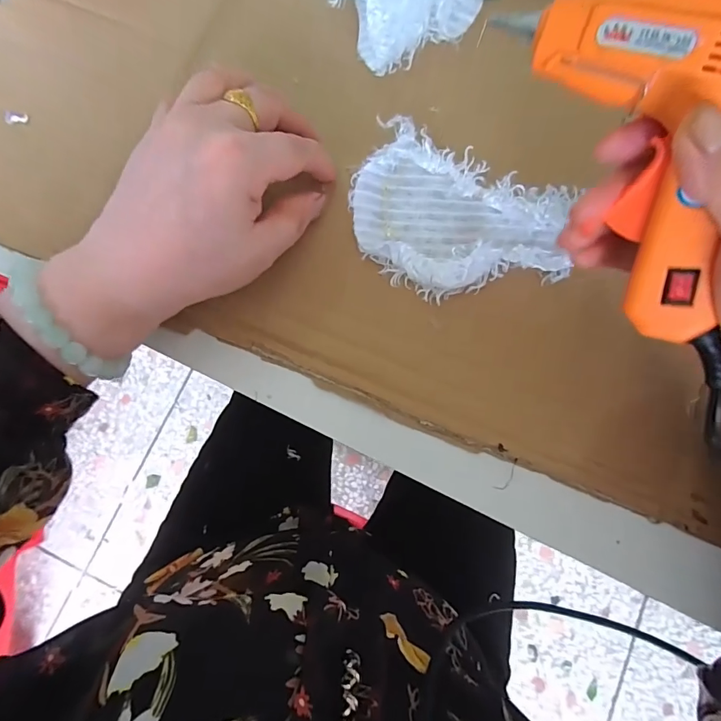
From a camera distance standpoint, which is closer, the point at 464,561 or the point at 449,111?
the point at 449,111

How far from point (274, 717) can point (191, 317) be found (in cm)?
18.9

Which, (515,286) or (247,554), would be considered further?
(247,554)

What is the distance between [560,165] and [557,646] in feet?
3.46

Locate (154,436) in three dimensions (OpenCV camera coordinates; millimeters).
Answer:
(-497, 183, 1019)

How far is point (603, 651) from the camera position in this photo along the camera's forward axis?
91.1cm

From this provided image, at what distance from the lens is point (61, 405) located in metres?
0.20

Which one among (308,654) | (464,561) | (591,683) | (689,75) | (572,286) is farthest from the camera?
(591,683)

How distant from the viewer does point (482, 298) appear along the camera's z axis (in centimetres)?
23.5

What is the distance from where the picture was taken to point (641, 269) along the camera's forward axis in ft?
0.58

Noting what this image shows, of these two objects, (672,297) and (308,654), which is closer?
(672,297)

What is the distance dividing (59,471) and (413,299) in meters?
0.21

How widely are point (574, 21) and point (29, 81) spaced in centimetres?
31.0

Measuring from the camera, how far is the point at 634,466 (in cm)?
22.4

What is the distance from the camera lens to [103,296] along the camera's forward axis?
0.596ft

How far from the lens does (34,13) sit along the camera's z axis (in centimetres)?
27.6

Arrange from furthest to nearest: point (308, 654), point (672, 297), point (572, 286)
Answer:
point (572, 286) → point (308, 654) → point (672, 297)

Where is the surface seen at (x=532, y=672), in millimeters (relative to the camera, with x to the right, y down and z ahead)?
(374, 678, 920)

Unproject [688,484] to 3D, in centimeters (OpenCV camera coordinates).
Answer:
(17.1, 6.5, 22.1)

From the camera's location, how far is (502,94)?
0.25 m

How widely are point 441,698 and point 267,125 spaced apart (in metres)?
0.29

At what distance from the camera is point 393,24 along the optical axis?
0.25 metres

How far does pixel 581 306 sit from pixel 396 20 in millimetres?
199
